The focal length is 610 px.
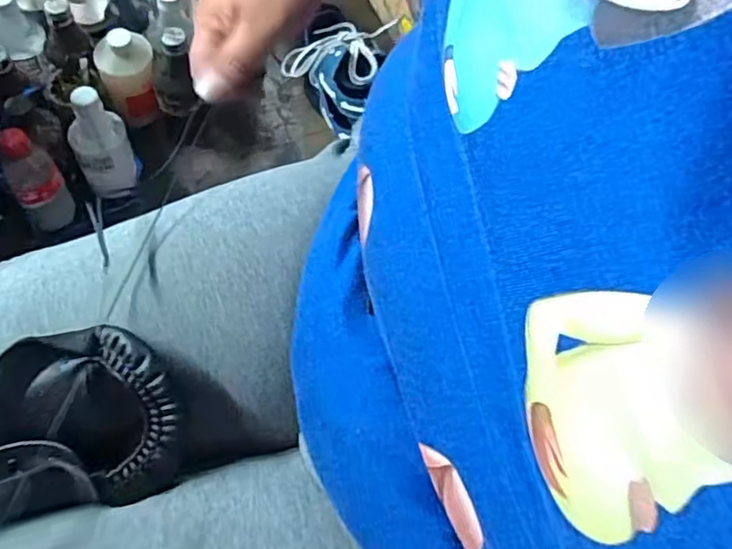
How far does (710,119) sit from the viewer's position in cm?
13.7

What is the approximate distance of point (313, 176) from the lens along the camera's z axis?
0.350 metres

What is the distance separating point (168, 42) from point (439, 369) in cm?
62.2

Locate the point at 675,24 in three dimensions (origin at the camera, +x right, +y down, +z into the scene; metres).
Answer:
(0.066, -0.055, 0.140)

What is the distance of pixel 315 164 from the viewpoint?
0.361 meters

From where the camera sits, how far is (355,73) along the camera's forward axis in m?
0.831

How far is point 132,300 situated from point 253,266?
0.207ft

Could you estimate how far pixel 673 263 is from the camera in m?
0.133

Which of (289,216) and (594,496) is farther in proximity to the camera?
(289,216)

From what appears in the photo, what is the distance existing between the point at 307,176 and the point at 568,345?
227 mm

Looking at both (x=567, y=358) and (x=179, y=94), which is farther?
(x=179, y=94)

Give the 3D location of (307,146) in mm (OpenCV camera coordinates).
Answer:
(-89, -189, 879)

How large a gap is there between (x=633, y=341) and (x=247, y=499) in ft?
0.716

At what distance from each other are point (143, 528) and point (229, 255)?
0.132m

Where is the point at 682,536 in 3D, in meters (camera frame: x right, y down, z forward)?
(0.056, 0.047, 0.130)

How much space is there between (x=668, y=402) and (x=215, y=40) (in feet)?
1.013

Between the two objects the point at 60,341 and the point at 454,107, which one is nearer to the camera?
the point at 454,107

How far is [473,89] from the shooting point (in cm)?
16.9

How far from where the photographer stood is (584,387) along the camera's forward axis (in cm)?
14.8

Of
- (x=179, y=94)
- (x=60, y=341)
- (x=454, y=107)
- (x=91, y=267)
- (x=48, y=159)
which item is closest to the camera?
(x=454, y=107)

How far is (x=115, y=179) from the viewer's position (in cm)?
73.6

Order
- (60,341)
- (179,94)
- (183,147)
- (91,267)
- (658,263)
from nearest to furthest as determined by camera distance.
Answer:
(658,263), (60,341), (91,267), (179,94), (183,147)

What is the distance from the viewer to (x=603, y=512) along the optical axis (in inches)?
5.83
